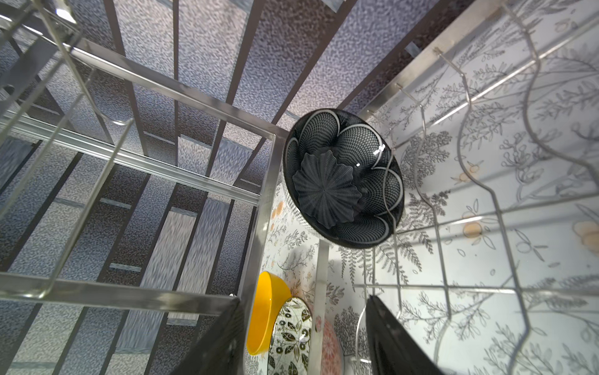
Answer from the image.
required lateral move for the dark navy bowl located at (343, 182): Right.
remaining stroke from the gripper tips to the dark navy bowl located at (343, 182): 13 centimetres.
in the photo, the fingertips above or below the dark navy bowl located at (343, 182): Below.
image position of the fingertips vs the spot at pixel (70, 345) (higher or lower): Higher.
